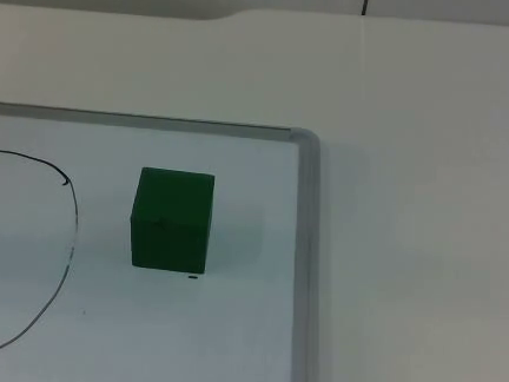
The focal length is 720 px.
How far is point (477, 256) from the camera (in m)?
0.496
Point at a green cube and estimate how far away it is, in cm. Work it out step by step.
Location: (171, 217)
Opposite edges: (165, 269), (176, 171)
Size in the image = sqrt((176 - 165)^2 + (269 - 171)^2) = 99 px
Real size ≈ 6.6 cm
Distance = focal length * real size / size in the image = 720 * 6.6 / 99 = 48.0 cm
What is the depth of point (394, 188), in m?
0.542
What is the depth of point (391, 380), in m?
0.430
